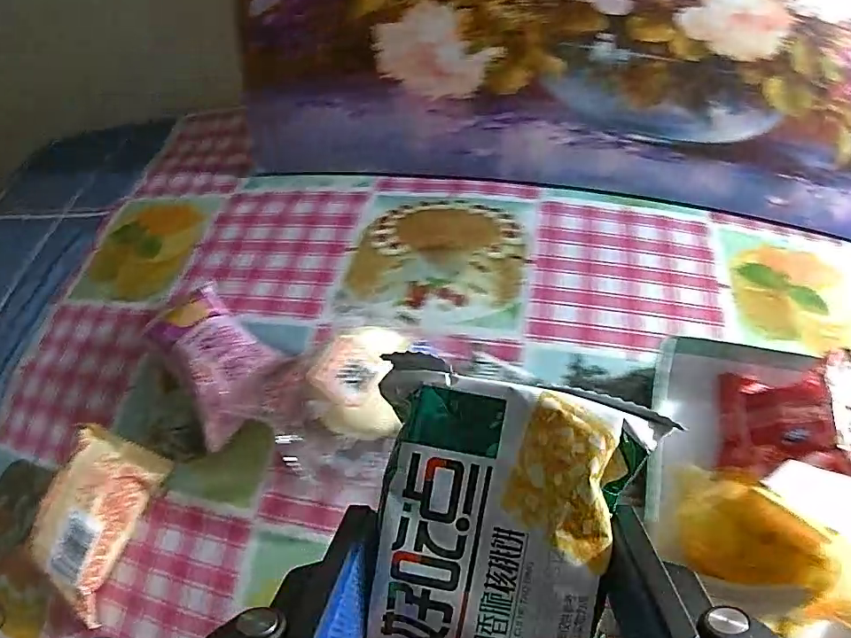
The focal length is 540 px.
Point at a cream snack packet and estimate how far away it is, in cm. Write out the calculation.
Pixel: (504, 480)
Edges: (380, 507), (609, 556)
Span in the image = sqrt((609 - 380)^2 + (556 - 507)^2) = 234 px
Physical span ≈ 4.7 cm
Distance from the camera = focal length * physical span / span in the image = 540 * 4.7 / 234 = 10.8 cm
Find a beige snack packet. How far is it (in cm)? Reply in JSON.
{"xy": [90, 508], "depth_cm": 22.3}
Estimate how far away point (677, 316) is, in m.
0.315
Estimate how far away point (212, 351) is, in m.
0.268
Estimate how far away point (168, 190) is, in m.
0.405
